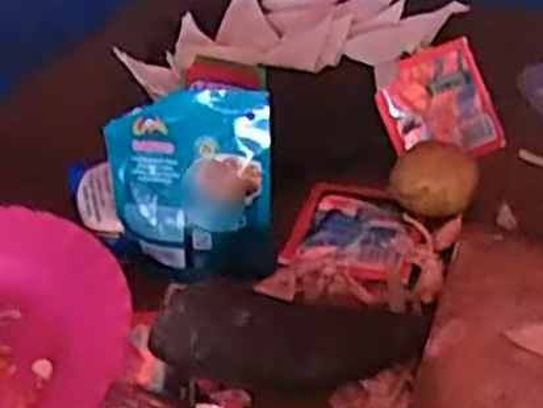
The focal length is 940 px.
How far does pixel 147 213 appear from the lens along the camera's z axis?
541mm

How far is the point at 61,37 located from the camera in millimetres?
1204

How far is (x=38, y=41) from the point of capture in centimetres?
121.4

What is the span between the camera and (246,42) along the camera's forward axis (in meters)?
0.74

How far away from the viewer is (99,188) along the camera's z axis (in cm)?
58.4

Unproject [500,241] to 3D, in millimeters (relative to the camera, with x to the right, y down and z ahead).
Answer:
(133, 22, 538)

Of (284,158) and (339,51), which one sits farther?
(339,51)

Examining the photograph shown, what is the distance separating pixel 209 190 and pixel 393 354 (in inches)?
5.40

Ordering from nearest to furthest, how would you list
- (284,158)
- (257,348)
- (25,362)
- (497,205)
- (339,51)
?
1. (257,348)
2. (25,362)
3. (497,205)
4. (284,158)
5. (339,51)

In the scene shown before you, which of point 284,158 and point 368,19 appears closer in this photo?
point 284,158

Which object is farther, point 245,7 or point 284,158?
point 245,7

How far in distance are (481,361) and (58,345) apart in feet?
0.74

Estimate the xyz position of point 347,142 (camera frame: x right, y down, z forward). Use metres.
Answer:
(0.056, -0.044, 0.684)

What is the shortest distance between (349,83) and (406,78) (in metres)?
0.11

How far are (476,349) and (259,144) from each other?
0.16 m

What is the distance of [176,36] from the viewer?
727mm

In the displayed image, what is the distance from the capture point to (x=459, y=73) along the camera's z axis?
2.056ft

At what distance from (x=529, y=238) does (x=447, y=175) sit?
0.06m

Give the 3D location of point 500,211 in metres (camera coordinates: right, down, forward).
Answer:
(0.141, 0.004, 0.572)

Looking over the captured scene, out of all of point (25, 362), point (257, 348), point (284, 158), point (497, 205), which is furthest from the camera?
point (284, 158)

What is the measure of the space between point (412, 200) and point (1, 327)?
0.25m

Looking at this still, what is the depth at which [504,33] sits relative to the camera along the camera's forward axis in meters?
0.72

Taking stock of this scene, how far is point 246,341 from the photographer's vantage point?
18.52 inches
